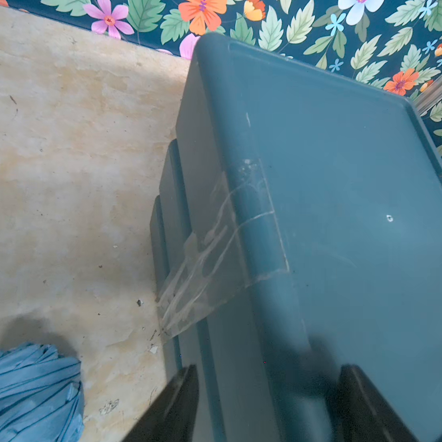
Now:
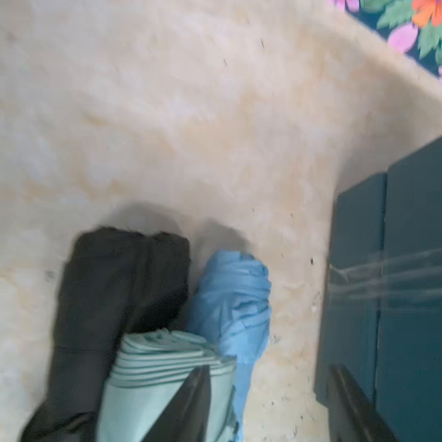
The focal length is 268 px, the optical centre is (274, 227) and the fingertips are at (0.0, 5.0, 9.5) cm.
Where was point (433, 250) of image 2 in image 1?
[181, 267]
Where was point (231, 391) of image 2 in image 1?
out of view
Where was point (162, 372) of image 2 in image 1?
out of view
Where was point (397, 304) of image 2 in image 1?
[180, 325]
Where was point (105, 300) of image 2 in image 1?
out of view
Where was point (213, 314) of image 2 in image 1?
out of view
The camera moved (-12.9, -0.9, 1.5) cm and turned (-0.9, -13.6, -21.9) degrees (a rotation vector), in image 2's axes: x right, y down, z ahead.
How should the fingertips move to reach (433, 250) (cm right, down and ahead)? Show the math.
In image 1: (181, 267)
Lens distortion: small
Without the rotation = (181, 267) rotated by (0.9, 13.6, 21.9) degrees = (240, 237)
Parallax in x = 240 − 433 = -193 px
Pixels from centre = 240 − 274 = -34 px
Depth = (focal length × move right − pixels from centre × move ahead) / parallax = (268 × (-12.9) − (-34) × 1.5) / (-193) = (-3457.2 − (-51)) / (-193) = -3406.2 / (-193) = 17.6 cm
Right of the camera ≈ 10.5 cm
Down from the camera ≈ 1.4 cm
From the fingertips = (right, down, depth) − fingertips = (10.5, 1.4, 17.6) − (0.0, 5.0, 9.5) = (10.5, -3.6, 8.1) cm
Between the fingers? no
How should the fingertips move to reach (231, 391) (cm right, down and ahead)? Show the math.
In image 1: out of view, so can't triangulate
Depth ≈ 15.4 cm
Right of the camera ≈ -2.5 cm
Down from the camera ≈ 8.8 cm
From the fingertips = (right, down, depth) − fingertips = (-2.5, 8.8, 15.4) − (0.0, 5.0, 9.5) = (-2.5, 3.8, 5.9) cm
Between the fingers? no
